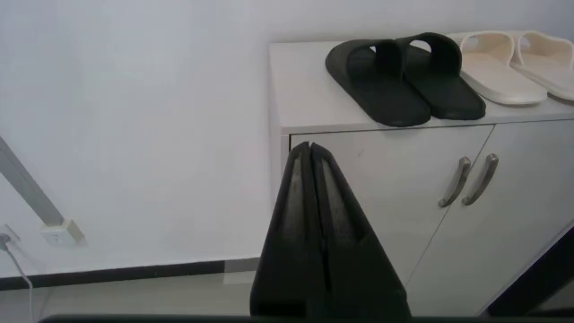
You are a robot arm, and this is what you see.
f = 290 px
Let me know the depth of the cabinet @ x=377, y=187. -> Somewhere near 35.3 cm.
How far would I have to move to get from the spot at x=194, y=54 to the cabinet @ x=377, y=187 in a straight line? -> Around 37.1 cm.
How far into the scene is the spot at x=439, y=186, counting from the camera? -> It's roughly 36.9 cm from the lens.
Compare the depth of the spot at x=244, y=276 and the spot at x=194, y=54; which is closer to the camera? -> It looks like the spot at x=194, y=54 is nearer.
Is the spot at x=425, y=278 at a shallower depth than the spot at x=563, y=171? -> no
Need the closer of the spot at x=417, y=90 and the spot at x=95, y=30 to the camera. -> Looks like the spot at x=417, y=90.
